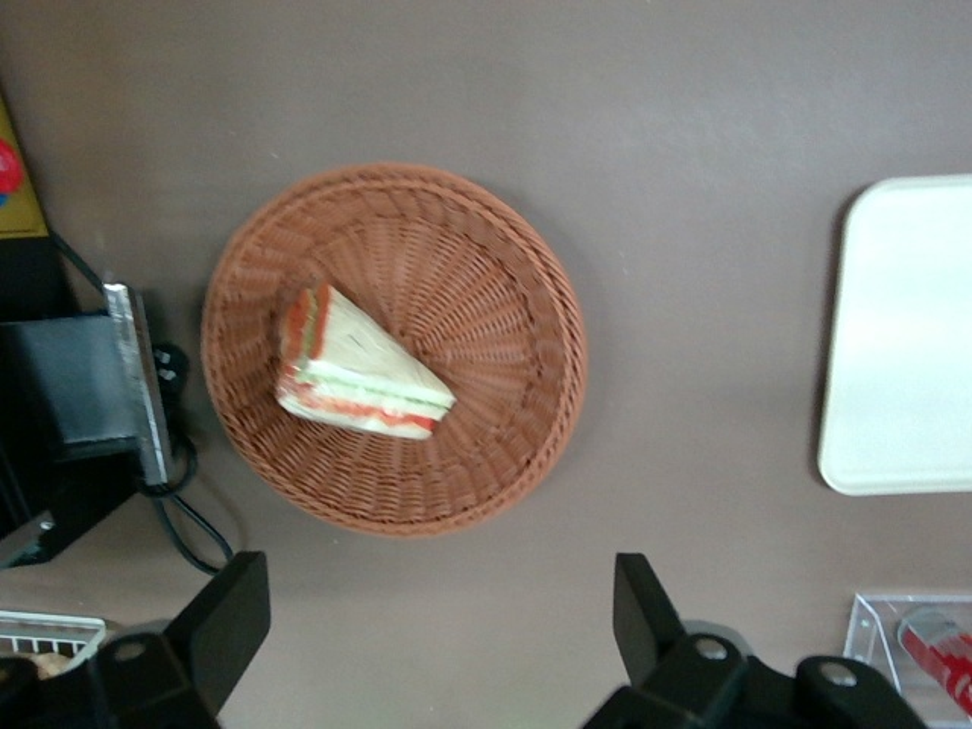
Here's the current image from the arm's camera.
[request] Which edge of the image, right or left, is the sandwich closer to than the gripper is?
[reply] Left
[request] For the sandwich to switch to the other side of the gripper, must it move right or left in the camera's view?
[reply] Right
